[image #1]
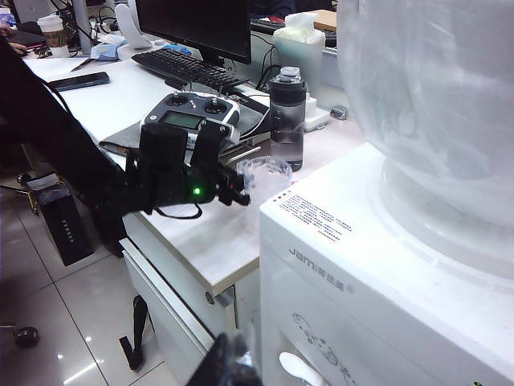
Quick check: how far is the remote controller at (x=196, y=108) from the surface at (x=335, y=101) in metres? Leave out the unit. 0.429
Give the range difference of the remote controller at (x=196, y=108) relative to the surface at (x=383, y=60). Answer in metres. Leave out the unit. 0.510
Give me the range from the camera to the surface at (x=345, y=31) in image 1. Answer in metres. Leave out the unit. 0.279
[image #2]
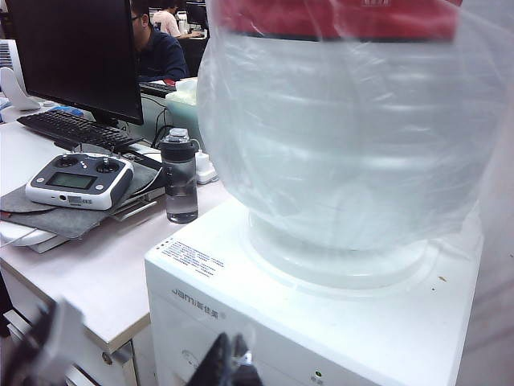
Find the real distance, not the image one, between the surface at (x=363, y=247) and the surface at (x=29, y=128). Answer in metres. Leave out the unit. 1.221
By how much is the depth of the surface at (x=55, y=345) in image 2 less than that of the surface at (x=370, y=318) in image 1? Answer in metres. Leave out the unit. 0.045
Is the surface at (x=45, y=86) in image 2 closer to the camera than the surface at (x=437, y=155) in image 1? No
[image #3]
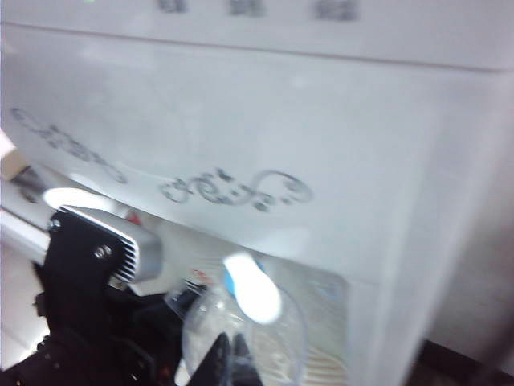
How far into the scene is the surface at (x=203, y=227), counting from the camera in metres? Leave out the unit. 0.195
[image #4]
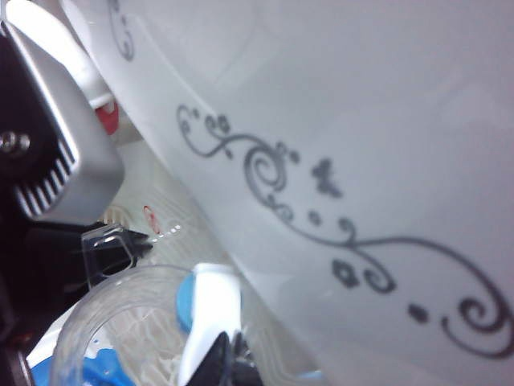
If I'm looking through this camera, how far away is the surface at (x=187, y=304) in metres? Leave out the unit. 0.128
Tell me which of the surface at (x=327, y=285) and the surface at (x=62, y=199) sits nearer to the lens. surface at (x=327, y=285)
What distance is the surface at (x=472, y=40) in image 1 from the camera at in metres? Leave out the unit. 0.176
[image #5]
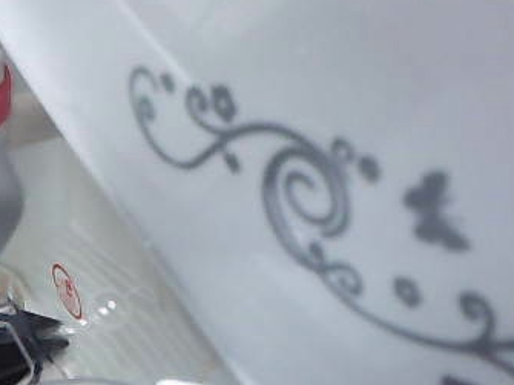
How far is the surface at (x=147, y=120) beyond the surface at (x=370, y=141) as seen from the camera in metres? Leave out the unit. 0.031
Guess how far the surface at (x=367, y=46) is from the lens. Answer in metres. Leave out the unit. 0.063
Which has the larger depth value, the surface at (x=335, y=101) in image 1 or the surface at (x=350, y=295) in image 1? surface at (x=335, y=101) in image 1
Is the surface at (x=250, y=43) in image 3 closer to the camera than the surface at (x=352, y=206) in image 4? No
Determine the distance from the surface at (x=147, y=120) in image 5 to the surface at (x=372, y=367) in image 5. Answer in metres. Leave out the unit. 0.046
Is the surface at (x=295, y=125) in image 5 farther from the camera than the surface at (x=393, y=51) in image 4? Yes
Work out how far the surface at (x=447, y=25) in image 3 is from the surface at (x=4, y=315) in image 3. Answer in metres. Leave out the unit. 1.486
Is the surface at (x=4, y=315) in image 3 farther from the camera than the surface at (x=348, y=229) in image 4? Yes
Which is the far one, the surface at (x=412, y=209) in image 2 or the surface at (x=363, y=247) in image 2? surface at (x=363, y=247) in image 2
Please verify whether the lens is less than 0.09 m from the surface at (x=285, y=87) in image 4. Yes
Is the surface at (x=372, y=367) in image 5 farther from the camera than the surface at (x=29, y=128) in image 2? No
